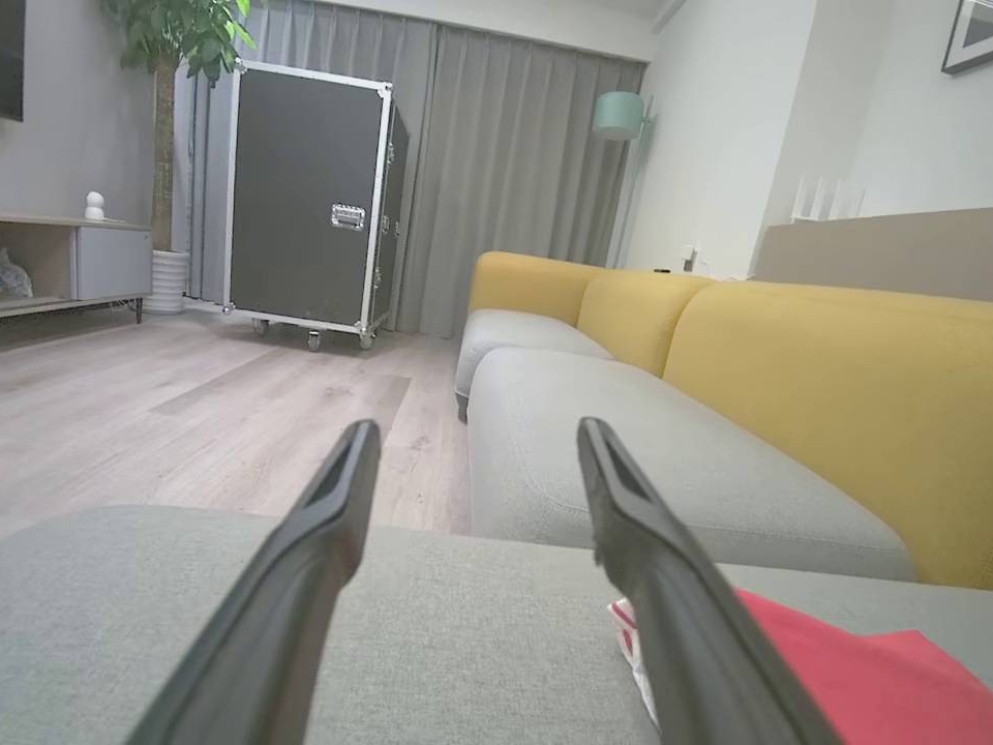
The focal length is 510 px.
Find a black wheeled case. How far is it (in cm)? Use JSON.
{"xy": [308, 197], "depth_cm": 239.0}
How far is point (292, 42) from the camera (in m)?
3.22
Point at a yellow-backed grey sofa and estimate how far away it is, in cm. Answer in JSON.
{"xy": [848, 392], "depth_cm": 87.9}
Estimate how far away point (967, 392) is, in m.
0.67
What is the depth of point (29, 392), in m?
1.50
